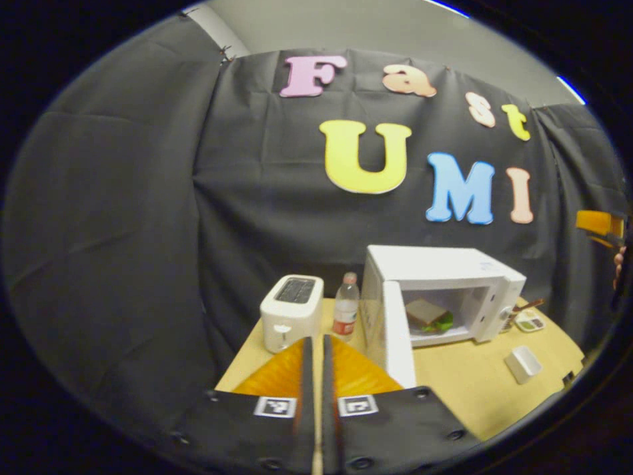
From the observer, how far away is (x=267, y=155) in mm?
730

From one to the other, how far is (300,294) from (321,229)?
0.308 metres

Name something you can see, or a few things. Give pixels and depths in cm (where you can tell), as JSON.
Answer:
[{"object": "small white tray", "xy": [521, 363]}, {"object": "food", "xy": [428, 314], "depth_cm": 55.8}]

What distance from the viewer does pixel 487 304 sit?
43.9 centimetres

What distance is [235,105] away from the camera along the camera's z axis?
2.235 feet

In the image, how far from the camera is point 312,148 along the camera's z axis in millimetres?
730

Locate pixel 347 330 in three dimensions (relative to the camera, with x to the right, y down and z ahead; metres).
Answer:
(0.087, 0.298, 0.546)

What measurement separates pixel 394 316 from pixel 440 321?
37.4 centimetres

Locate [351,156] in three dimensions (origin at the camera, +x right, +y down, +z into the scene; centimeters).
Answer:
(12.8, -34.0, 72.9)

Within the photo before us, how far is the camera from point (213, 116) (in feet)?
2.237

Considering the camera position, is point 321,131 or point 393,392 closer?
point 393,392

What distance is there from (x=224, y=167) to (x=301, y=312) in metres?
0.648

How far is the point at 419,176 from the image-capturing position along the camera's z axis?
74.3cm

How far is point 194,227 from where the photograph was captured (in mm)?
730

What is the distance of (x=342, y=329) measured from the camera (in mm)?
543

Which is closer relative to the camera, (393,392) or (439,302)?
(393,392)

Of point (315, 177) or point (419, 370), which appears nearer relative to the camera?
point (419, 370)

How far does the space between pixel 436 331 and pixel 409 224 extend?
469mm
